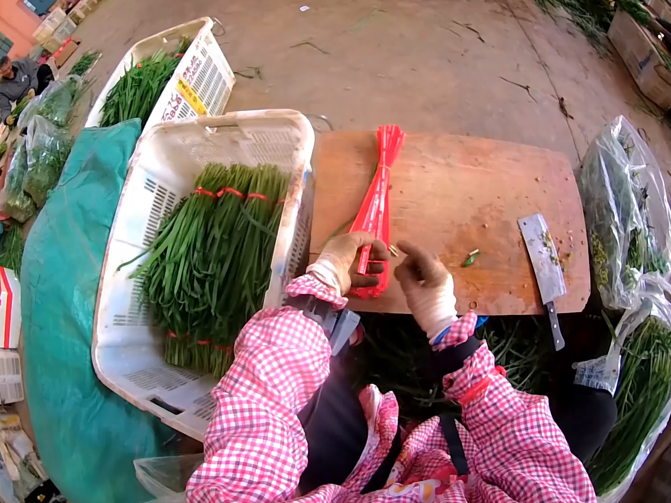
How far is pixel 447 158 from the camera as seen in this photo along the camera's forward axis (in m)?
0.533

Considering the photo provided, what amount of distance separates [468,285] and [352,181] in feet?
0.966

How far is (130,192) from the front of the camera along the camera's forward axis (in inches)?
21.88

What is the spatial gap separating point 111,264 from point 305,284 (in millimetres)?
508

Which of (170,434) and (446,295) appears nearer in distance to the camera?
(446,295)

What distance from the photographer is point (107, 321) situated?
520 mm

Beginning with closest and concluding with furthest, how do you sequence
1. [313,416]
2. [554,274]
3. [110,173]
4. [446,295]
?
1. [313,416]
2. [446,295]
3. [554,274]
4. [110,173]

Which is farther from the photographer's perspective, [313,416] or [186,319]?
[186,319]

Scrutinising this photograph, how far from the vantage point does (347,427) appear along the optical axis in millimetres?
362

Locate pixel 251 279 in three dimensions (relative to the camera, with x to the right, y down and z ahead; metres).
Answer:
(-0.188, 0.063, 0.628)

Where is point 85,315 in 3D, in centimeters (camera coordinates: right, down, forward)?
(-58.8, 15.6, 48.1)

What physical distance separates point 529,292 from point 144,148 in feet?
2.986

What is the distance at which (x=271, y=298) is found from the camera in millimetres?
454

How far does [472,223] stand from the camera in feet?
1.649

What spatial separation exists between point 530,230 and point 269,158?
625 mm

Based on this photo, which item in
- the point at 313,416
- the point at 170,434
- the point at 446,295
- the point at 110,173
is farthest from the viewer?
the point at 110,173

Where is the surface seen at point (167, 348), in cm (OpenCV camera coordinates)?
(-47.8, 28.2, 69.4)

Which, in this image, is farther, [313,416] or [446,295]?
[446,295]

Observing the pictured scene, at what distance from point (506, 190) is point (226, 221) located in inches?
25.21

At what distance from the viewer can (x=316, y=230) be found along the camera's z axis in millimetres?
539

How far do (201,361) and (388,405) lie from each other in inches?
20.37

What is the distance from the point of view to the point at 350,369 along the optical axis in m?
0.733

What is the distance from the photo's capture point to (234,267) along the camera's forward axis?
63.0 cm
